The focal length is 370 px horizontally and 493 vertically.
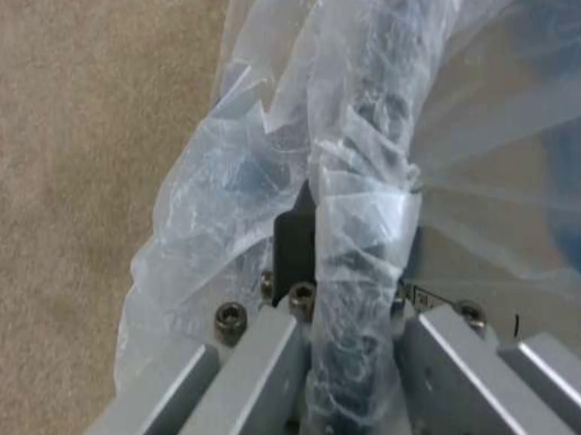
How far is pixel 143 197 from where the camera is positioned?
0.397 meters

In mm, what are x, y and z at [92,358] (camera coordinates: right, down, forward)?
(-200, 107, 364)

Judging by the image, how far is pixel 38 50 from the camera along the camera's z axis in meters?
0.416

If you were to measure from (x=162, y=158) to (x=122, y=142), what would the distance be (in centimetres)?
4.8

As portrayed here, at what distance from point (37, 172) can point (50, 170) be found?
1.4cm

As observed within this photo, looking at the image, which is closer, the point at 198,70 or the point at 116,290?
the point at 116,290

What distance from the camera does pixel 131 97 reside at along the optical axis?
41.6 cm

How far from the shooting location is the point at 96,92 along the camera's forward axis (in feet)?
1.357

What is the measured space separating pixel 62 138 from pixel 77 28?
0.353 ft

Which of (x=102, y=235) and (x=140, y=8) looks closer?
(x=102, y=235)

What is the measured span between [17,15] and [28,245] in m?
0.214

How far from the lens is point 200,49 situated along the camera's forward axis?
1.430 feet

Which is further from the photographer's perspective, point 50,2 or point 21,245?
point 50,2

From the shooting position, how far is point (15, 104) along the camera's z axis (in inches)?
15.83

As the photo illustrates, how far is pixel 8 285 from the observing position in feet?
1.207

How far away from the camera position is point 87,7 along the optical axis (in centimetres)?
43.3

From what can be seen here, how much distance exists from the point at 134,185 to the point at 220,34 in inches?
6.78

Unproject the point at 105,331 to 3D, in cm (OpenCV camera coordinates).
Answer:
(-18.9, 8.8, 37.0)

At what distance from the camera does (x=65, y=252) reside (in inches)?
14.92

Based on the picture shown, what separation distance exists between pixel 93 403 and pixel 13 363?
0.280 ft

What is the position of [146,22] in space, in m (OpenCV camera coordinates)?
(-0.176, -0.180, 0.437)
